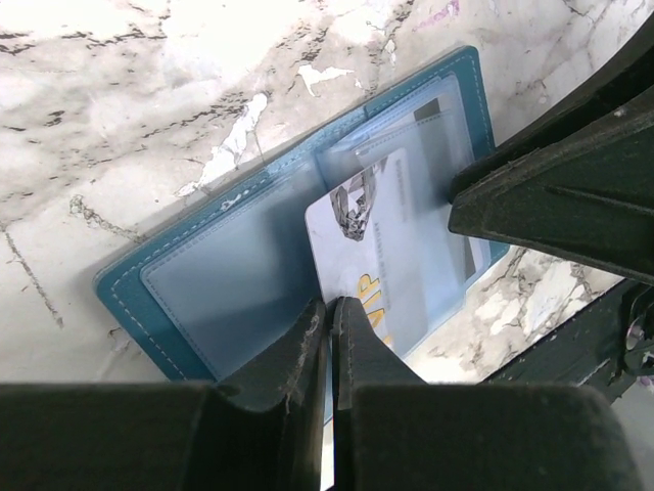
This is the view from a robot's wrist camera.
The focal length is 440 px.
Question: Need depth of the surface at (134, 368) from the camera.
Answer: about 14 cm

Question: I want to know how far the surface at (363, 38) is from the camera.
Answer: about 15 cm

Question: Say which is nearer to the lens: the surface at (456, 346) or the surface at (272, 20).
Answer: the surface at (272, 20)

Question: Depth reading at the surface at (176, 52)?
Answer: about 12 cm

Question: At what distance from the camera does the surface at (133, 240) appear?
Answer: about 13 cm

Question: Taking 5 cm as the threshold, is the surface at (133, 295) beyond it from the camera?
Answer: yep

